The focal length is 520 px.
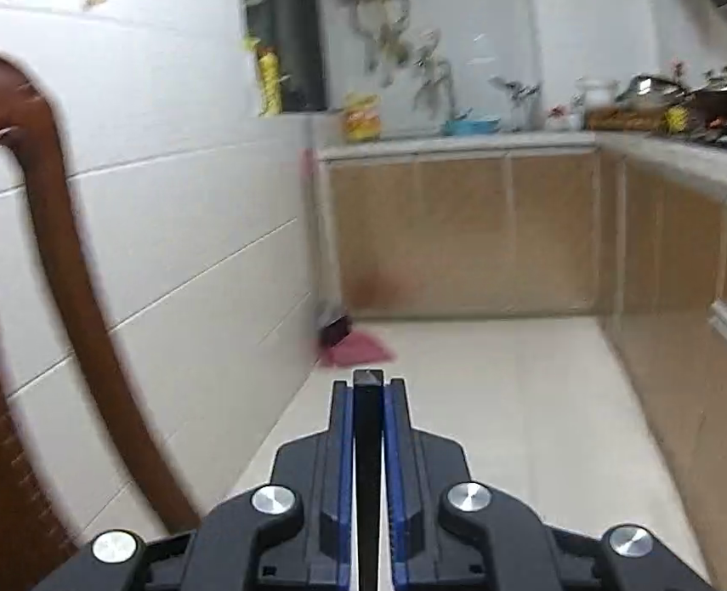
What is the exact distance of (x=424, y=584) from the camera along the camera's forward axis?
0.064 metres

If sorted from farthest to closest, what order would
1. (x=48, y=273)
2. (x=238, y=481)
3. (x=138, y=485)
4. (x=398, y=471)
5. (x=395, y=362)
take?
(x=395, y=362)
(x=238, y=481)
(x=138, y=485)
(x=48, y=273)
(x=398, y=471)

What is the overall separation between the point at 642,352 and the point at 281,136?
1379 millimetres

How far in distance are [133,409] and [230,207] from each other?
3.518ft

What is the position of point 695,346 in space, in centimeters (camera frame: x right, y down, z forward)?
(72.8, 12.2, 98.0)

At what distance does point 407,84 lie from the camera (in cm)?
247.1

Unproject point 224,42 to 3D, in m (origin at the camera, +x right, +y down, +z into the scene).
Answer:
(-0.400, -0.715, 1.334)

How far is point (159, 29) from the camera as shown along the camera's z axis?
1035 mm

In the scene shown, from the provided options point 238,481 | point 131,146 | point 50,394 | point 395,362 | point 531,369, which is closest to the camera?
point 50,394

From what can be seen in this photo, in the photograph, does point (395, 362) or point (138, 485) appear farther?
point (395, 362)

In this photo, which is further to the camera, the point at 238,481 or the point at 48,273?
the point at 238,481

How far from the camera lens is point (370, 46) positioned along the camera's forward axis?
244.5 centimetres

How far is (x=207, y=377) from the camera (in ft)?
4.174

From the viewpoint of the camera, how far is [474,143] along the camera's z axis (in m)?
2.025

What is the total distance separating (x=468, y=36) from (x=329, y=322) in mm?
1533

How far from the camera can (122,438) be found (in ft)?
1.266

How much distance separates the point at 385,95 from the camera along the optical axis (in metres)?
2.520

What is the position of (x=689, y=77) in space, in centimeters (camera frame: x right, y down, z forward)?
(135.5, -88.4, 172.7)

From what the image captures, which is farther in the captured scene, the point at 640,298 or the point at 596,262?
the point at 596,262

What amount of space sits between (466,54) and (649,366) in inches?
68.07

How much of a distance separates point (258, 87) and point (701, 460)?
161.6cm

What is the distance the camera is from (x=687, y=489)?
98.0 centimetres

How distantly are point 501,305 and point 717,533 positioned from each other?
152.4 cm
